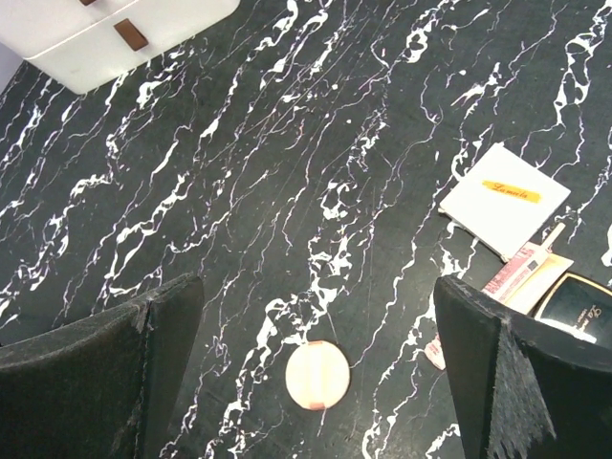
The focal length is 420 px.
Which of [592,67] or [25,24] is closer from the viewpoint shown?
[592,67]

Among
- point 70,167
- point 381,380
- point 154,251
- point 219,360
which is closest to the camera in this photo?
point 381,380

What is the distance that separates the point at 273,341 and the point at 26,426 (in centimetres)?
34.3

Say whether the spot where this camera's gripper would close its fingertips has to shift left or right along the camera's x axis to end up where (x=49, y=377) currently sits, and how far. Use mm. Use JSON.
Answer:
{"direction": "left", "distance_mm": 47}

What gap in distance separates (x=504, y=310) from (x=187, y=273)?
39.8cm

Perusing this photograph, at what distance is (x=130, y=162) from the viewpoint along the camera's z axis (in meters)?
0.532

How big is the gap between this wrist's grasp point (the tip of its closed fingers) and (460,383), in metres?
0.059

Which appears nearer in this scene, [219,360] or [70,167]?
[219,360]

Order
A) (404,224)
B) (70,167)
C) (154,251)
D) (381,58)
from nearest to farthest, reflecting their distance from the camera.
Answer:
(404,224), (381,58), (154,251), (70,167)

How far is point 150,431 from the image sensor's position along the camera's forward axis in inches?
4.40

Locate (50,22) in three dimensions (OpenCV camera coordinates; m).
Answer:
(-0.288, -0.234, 0.489)

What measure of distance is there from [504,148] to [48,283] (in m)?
0.533

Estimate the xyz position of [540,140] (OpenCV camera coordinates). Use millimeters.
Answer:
(218, -83, 367)

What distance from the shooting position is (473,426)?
10.6 cm

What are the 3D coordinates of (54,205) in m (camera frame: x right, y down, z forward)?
(-0.322, -0.031, 0.555)

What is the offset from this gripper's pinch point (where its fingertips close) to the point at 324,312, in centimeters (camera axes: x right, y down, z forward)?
(1.5, 5.9, 24.4)

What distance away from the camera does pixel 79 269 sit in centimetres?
51.0

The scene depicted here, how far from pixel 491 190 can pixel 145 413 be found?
0.334 meters

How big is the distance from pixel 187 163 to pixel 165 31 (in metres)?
0.181

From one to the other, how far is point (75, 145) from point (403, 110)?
433mm

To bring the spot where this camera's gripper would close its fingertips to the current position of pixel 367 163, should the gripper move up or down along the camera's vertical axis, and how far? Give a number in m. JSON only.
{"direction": "up", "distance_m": 0.086}

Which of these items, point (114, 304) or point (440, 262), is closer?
point (440, 262)

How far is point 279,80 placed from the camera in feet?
1.603

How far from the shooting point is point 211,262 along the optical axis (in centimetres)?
45.1

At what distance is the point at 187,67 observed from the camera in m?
0.545

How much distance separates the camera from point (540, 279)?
318 millimetres

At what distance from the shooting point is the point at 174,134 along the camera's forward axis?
1.706 ft
